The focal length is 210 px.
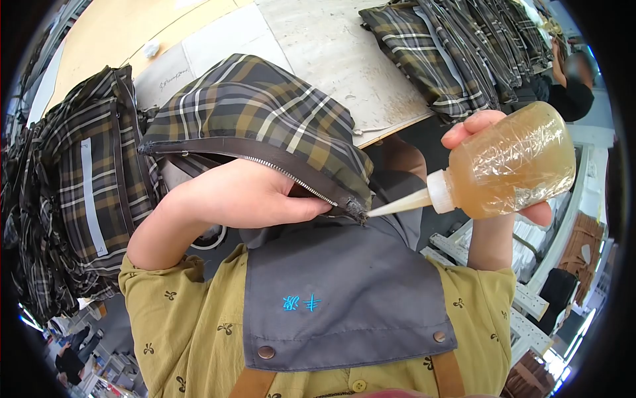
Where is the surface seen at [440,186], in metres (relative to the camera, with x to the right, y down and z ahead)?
(0.087, -0.006, 0.117)

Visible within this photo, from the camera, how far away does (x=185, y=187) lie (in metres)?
0.150

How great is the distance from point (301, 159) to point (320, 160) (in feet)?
0.056

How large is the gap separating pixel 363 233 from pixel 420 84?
243 millimetres

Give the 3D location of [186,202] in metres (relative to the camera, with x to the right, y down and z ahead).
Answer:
(-0.098, 0.006, 0.141)

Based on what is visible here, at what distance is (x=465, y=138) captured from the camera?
0.105 meters

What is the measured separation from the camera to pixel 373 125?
315mm

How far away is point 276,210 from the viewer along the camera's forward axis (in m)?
0.151

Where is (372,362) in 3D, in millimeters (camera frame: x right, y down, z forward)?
(50, 136, 118)

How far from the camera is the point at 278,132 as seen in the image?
0.503 feet

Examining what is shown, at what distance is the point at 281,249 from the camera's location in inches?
9.83

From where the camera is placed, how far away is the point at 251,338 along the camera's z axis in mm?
149

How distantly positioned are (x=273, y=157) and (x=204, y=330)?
180mm

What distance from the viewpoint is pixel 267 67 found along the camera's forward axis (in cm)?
23.3

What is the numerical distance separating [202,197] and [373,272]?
0.655 feet

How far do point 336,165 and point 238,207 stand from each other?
83mm

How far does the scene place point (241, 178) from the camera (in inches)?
5.54
